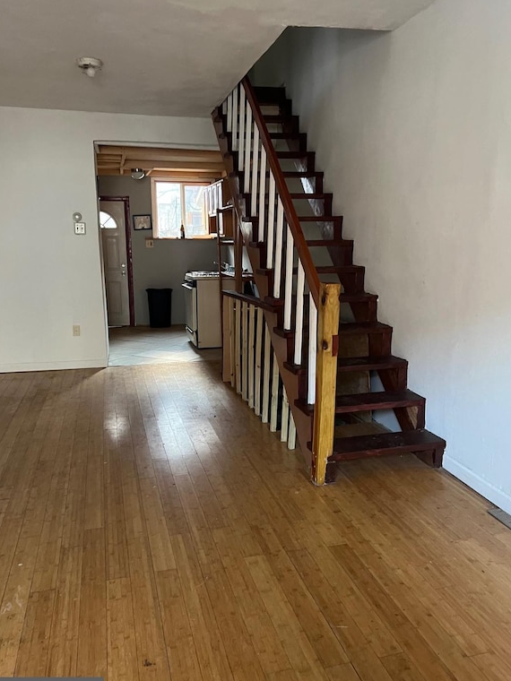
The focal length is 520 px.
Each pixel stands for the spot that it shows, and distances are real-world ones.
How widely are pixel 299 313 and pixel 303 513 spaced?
1.13 m

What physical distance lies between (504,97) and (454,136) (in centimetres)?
37

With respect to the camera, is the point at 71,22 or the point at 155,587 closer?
the point at 155,587

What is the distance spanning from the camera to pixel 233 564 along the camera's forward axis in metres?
2.08

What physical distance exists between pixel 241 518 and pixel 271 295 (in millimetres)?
1578

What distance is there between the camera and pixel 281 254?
341cm

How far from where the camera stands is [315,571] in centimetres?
203

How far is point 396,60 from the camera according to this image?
317 centimetres

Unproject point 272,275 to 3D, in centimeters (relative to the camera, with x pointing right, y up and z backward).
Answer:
(11, 44, -351)

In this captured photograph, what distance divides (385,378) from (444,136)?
148 cm

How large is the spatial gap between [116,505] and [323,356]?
1.26 metres

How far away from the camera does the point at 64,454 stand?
3171 millimetres

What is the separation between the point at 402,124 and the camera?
3124 millimetres

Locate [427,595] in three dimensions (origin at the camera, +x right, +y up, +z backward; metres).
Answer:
(0.63, -0.93, -1.89)

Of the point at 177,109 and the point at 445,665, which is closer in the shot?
the point at 445,665

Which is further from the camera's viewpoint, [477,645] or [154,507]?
[154,507]

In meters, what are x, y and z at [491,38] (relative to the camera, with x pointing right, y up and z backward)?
(1.09, 1.40, -2.35)

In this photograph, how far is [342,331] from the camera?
3326mm

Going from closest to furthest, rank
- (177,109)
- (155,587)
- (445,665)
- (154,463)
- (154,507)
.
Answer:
(445,665), (155,587), (154,507), (154,463), (177,109)

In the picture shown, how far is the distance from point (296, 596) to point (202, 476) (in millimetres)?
1066

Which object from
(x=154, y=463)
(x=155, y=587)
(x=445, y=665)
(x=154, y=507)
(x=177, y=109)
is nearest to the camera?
(x=445, y=665)

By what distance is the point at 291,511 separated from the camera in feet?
8.13

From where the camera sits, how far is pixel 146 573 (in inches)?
80.1
